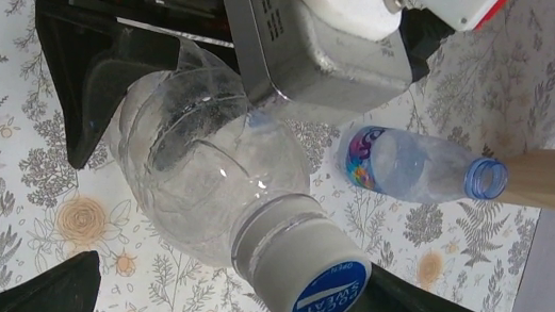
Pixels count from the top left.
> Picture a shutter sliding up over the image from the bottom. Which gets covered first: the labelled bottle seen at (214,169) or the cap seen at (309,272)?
the cap
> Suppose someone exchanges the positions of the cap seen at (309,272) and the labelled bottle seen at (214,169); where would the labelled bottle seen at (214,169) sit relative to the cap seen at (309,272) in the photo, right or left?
right
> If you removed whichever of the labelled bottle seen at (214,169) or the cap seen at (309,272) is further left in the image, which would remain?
the cap
